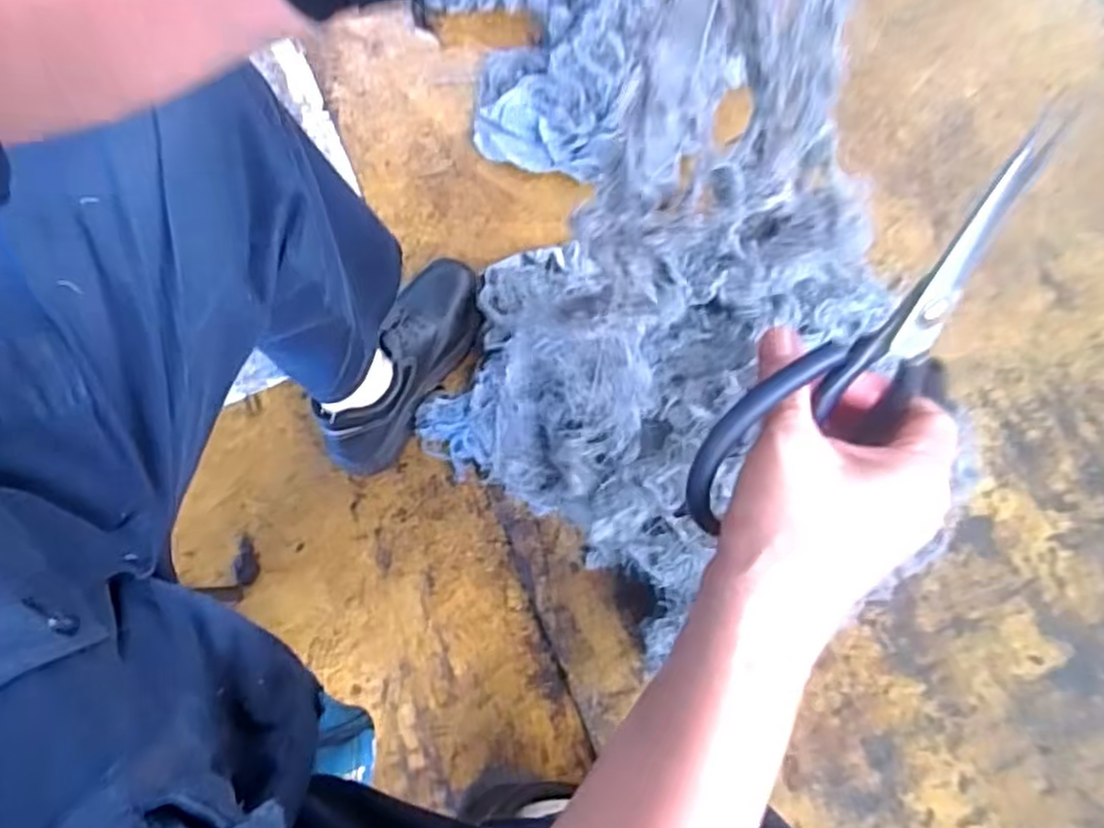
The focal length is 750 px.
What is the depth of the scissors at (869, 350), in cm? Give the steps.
Opposite edges: (687, 477), (1071, 115)
True span parallel to the image plane ≈ 20.2 cm
Span in pixels = sqrt((1071 - 687)^2 + (477 - 115)^2) = 528 px
Depth = focal length * true span / span in pixels = 750 * 20.2 / 528 = 28.7 cm
